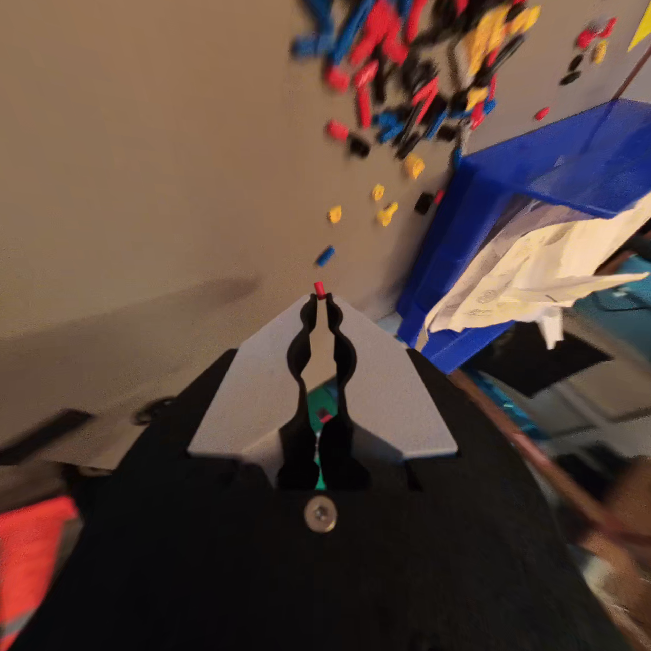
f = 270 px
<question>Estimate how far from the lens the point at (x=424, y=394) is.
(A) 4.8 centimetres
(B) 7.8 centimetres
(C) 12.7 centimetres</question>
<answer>B</answer>
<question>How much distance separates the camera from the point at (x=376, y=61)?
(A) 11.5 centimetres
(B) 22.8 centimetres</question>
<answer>A</answer>
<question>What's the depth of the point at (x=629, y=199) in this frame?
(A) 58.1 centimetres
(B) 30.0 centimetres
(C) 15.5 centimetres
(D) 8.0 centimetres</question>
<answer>C</answer>
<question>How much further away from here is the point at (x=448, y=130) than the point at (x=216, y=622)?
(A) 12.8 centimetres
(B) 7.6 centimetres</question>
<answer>A</answer>
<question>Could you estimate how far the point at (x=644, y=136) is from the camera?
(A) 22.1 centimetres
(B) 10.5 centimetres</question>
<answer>A</answer>
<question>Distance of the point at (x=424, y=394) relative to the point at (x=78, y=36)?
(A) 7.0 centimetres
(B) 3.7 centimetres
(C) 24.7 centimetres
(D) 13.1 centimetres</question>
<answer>D</answer>
